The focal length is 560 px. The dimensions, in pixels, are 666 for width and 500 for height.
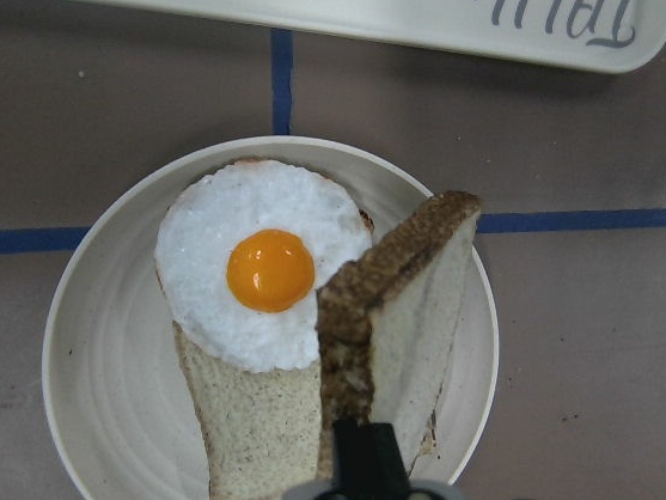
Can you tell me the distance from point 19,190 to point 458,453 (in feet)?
0.757

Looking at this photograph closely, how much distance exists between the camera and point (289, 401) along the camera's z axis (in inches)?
9.65

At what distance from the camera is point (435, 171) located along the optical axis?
27.4 centimetres

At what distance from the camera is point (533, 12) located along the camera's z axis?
276 mm

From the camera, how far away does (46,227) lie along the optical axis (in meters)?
0.238

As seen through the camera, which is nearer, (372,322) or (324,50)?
(372,322)

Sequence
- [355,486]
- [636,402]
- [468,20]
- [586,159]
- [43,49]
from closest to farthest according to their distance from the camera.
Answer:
[355,486]
[43,49]
[468,20]
[586,159]
[636,402]

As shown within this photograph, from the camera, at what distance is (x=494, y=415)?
0.968 ft

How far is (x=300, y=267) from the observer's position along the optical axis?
0.757ft

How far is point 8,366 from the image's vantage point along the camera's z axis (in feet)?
0.787

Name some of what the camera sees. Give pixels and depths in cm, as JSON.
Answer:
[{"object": "plate", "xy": [92, 377], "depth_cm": 23.3}, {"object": "egg", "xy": [266, 264], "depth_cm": 22.5}, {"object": "bread", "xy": [414, 305], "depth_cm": 16.8}]

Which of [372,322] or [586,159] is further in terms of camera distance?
[586,159]

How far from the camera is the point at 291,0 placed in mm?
250

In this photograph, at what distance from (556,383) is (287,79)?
21.1cm

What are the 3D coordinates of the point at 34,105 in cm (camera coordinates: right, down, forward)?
(-12.6, -6.1, 23.3)

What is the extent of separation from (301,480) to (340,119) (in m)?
0.167

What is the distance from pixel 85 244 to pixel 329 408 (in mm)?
121

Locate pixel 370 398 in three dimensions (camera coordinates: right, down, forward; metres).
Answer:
(0.010, 0.040, 0.151)
